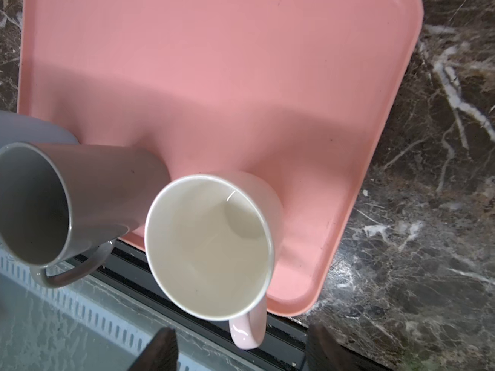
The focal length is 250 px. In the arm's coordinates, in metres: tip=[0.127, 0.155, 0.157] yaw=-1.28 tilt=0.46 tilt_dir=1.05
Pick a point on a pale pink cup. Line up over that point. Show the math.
Pale pink cup: at (213, 287)
Going straight down, the gripper lands at: (266, 284)
Gap right in the picture ≈ -0.042 m
Gap up in the picture ≈ -0.018 m
Picture right, in the arm's axes = (cos(yaw), sin(yaw)) = (cos(-1.28), sin(-1.28)) = (0.287, -0.958)
Picture up, in the arm's axes = (-sin(yaw), cos(yaw)) = (0.958, 0.287)
Move = gap right * picture right + gap up * picture up = -0.042 * (0.287, -0.958) + (-0.018) * (0.958, 0.287) = (-0.029, 0.035) m
Target = tip + move = (0.127, 0.155) + (-0.029, 0.035) = (0.098, 0.190) m
Distance to move = sqrt((-0.029)^2 + 0.035^2) = 0.045 m
Lined up before moving (within 0.02 m)? 0.045 >= 0.02, so no
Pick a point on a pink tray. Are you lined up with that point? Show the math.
Pink tray: at (244, 70)
Going straight down, the gripper lands at: (266, 284)
Gap right in the picture ≈ -0.045 m
Gap up in the picture ≈ 0.135 m
Picture right, in the arm's axes = (cos(yaw), sin(yaw)) = (cos(-1.28), sin(-1.28)) = (0.287, -0.958)
Picture up, in the arm's axes = (-sin(yaw), cos(yaw)) = (0.958, 0.287)
Move = gap right * picture right + gap up * picture up = -0.045 * (0.287, -0.958) + 0.135 * (0.958, 0.287) = (0.116, 0.082) m
Target = tip + move = (0.127, 0.155) + (0.116, 0.082) = (0.243, 0.237) m
Distance to move = sqrt(0.116^2 + 0.082^2) = 0.142 m
Lined up (within 0.02 m)? 0.142 >= 0.02, so no
